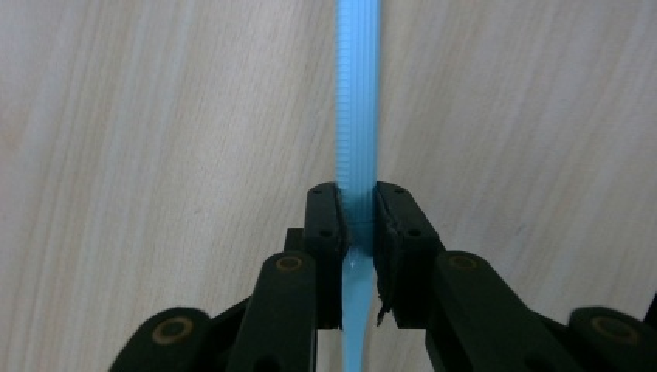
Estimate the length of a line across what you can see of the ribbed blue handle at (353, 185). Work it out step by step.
Real size ≈ 1.0 cm
Edges: (337, 185), (374, 186)
Size in pixels = √((374 − 337)² + (186 − 185)²) = 37 px
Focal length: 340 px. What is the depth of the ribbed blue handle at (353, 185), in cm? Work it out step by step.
Depth = focal length × real size ÷ size in pixels = 340 × 1.0 ÷ 37 = 9.2 cm
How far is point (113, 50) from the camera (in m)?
0.113
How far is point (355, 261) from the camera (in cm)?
9.7
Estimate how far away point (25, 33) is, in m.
0.113
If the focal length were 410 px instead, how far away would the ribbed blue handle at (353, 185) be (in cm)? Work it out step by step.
Depth = focal length × real size ÷ size in pixels = 410 × 1.0 ÷ 37 = 11.1 cm
